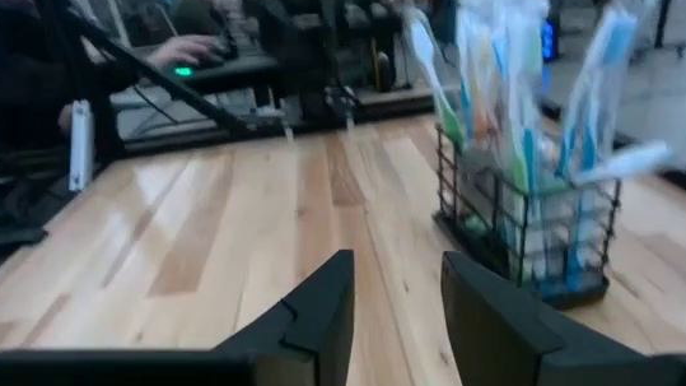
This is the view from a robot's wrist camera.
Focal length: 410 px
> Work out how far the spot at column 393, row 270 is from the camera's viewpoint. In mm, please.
359
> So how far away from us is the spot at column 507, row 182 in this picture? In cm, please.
27.2
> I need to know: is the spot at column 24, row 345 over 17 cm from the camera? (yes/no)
Yes.
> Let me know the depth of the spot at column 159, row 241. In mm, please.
458
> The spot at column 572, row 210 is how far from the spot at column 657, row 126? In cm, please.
308.1
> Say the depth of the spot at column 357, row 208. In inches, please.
18.5
